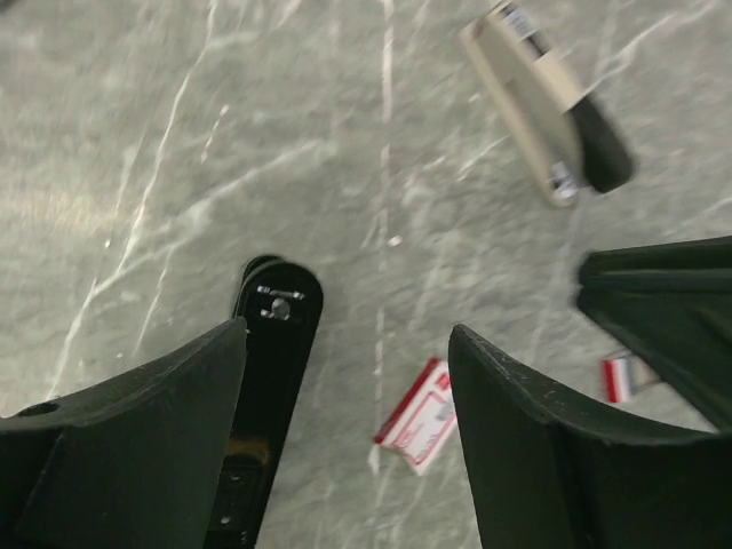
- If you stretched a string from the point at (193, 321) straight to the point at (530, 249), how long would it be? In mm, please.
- about 243 mm
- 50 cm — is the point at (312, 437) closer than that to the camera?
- yes
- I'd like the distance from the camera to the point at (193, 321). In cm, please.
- about 24.3 cm
